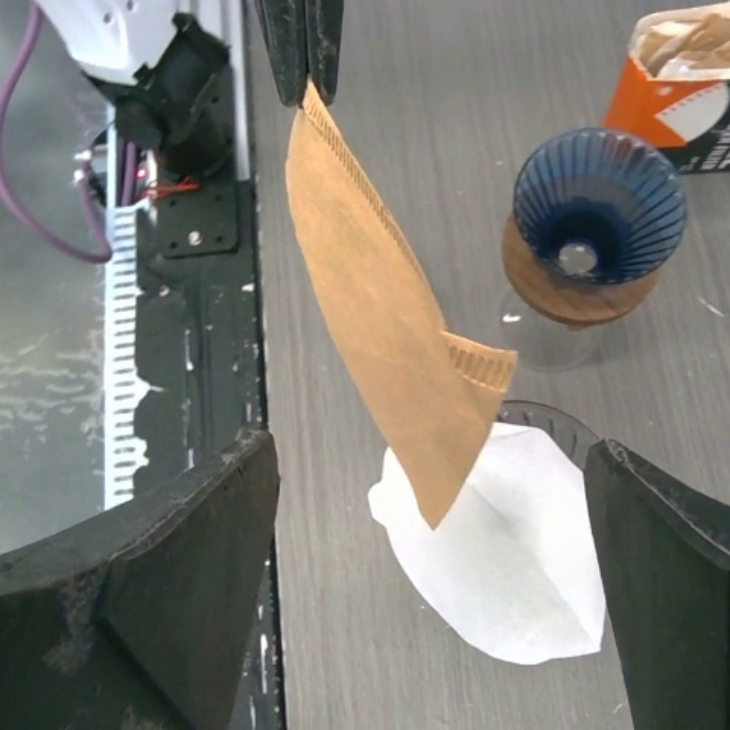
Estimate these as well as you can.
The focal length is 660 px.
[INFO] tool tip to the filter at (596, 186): 29 cm
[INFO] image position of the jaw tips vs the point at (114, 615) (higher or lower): higher
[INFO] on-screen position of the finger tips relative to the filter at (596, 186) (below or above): below
